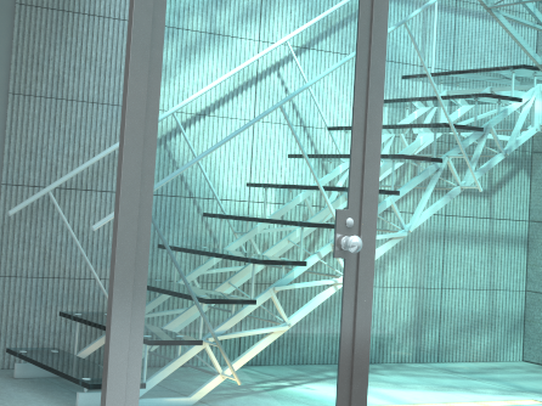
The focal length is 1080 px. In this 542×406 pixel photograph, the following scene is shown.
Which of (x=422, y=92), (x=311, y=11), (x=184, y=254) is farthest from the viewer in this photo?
(x=422, y=92)

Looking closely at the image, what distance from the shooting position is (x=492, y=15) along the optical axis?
3544 millimetres

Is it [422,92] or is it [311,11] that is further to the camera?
[422,92]

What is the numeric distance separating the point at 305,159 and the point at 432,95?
1.71 ft

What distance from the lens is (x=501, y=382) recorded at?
361 centimetres

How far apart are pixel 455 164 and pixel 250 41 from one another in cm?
84

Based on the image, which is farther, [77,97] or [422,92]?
[77,97]

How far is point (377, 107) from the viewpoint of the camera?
10.7 feet

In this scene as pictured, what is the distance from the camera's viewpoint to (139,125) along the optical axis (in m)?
2.81

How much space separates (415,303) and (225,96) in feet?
3.01

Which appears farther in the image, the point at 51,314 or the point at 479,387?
the point at 51,314

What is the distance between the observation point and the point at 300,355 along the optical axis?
3.16 metres

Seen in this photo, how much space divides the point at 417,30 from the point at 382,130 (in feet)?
1.12

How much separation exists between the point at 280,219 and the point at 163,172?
404 mm

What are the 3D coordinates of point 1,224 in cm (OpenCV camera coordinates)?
(-118, 10, 466)

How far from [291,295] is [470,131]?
0.84 m

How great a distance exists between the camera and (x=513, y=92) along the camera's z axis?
3.61m

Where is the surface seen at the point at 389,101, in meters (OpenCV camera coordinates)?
(0.36, -0.31, 3.31)

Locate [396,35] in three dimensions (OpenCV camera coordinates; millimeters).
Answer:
(381, -510, 3318)

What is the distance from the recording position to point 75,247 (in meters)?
4.88

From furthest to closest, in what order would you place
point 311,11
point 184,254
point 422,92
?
point 422,92 > point 311,11 > point 184,254

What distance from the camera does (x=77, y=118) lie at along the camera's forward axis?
4.84 metres

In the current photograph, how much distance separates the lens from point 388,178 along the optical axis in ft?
10.9
